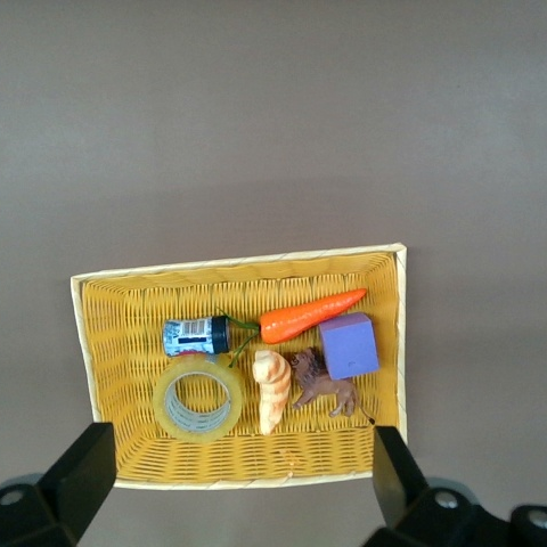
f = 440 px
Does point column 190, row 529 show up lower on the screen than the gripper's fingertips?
yes
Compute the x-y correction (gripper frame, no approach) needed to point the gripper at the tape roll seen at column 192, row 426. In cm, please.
9.5 centimeters left; 18.0 centimeters down
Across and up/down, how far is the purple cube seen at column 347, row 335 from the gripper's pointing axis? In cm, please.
9.6 centimeters right; 5.3 centimeters down
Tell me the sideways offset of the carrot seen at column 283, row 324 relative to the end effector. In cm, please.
2.2 centimeters right
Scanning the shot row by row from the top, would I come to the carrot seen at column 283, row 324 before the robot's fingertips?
yes
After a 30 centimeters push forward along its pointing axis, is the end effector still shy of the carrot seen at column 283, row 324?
yes
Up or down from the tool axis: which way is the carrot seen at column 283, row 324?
down
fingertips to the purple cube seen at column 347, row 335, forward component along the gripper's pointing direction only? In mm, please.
354 millimeters
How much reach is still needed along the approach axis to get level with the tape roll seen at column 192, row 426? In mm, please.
383 millimeters
